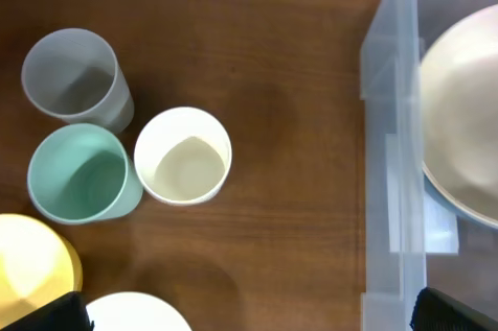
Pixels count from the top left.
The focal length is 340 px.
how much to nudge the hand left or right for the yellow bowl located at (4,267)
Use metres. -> 0.24 metres to the left
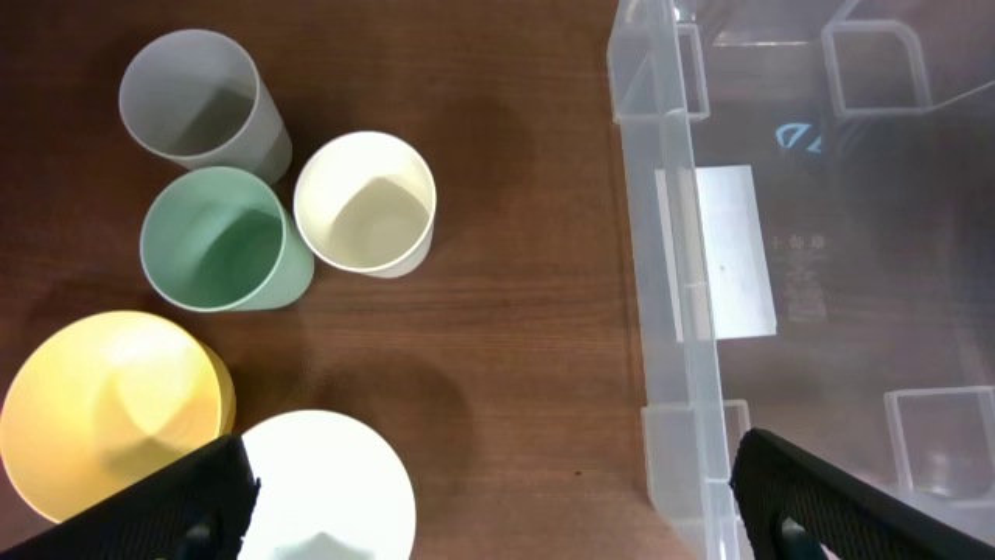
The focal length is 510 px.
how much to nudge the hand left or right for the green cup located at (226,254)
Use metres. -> 0.18 metres to the left
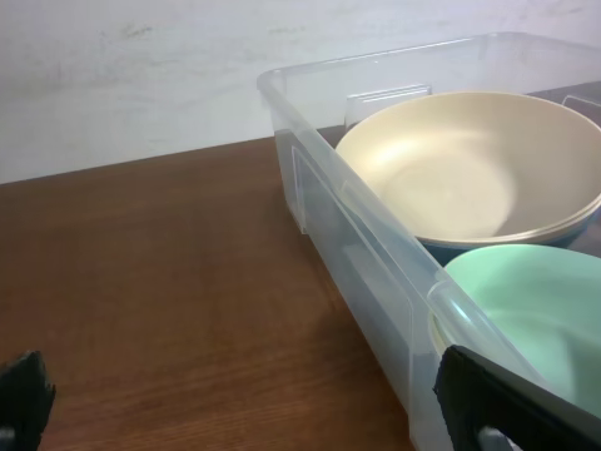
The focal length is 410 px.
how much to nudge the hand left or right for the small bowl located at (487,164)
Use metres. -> 0.23 metres to the right
